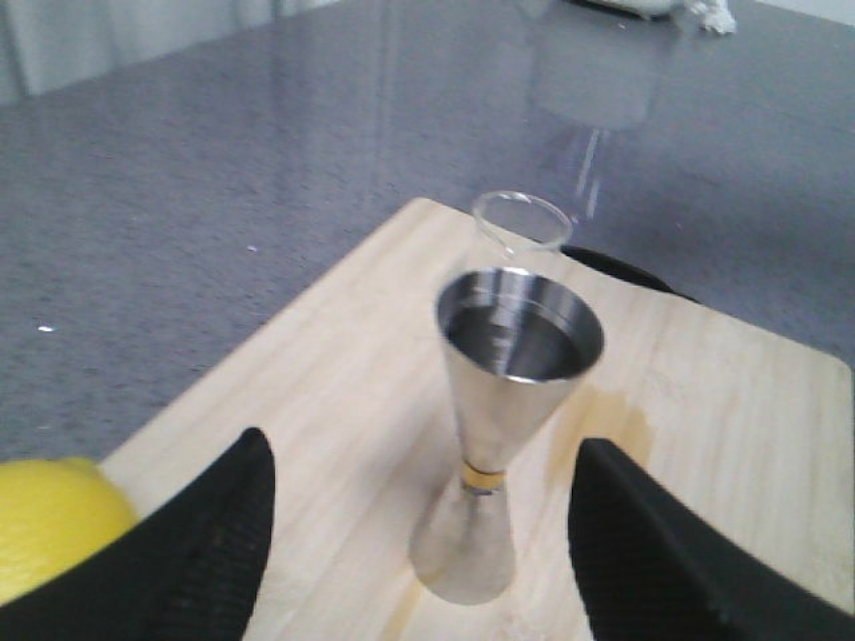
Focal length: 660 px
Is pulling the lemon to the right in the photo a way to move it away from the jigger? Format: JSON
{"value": "no"}
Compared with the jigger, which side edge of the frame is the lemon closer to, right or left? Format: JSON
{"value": "left"}
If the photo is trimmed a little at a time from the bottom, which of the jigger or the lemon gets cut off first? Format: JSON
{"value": "the lemon"}
